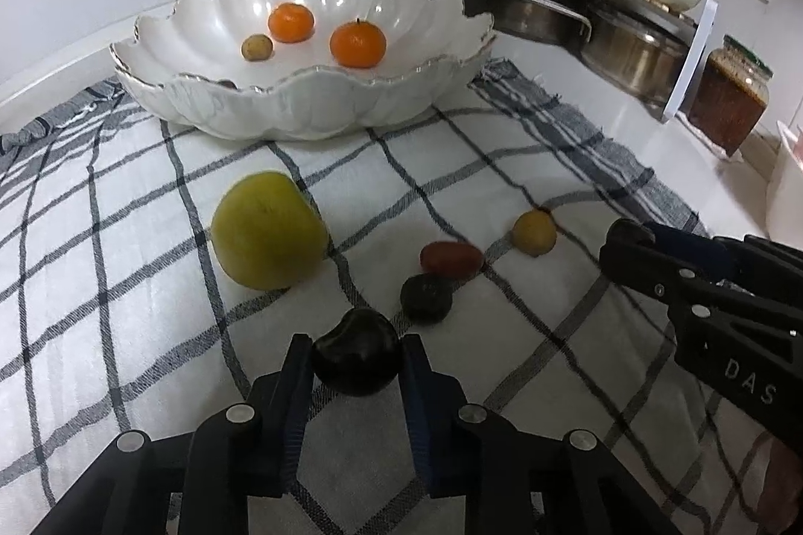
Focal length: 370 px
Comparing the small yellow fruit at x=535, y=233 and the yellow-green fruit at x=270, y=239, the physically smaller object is the small yellow fruit.
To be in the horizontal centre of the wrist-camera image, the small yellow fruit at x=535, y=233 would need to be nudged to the left.
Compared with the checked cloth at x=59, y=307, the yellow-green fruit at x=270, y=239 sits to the right in the photo.
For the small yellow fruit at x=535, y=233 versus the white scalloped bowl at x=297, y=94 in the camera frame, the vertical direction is down.
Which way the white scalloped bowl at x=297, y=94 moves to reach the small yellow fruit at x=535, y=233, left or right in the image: right.
